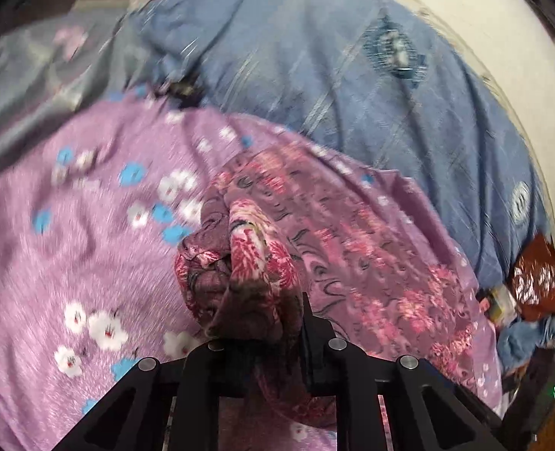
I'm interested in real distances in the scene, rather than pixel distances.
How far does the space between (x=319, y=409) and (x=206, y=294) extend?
68 millimetres

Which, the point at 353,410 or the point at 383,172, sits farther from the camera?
the point at 383,172

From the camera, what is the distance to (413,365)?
0.057 meters

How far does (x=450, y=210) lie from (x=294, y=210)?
17.56 inches

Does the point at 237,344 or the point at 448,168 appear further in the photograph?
the point at 448,168

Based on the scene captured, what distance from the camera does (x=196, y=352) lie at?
6.8 cm

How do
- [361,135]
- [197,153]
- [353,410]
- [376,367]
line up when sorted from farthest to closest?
1. [361,135]
2. [197,153]
3. [376,367]
4. [353,410]

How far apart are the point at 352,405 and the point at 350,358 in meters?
0.020

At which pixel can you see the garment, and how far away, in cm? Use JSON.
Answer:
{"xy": [235, 262], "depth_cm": 6.8}

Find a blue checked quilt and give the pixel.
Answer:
(350, 76)

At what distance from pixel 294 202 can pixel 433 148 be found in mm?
381

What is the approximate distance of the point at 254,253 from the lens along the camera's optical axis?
70 millimetres

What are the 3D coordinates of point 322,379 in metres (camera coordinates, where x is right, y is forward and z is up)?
(0.014, 0.061, -0.048)

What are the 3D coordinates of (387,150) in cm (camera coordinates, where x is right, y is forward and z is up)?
(21.0, 40.1, 14.7)

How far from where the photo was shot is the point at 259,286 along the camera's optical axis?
0.224 feet

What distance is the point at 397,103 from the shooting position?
1.168 feet

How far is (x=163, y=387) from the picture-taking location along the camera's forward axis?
0.056 meters

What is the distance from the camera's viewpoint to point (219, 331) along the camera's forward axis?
0.243 ft

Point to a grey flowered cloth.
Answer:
(38, 68)

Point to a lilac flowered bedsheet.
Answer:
(65, 254)

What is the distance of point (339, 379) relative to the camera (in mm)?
60

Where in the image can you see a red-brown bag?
(540, 280)
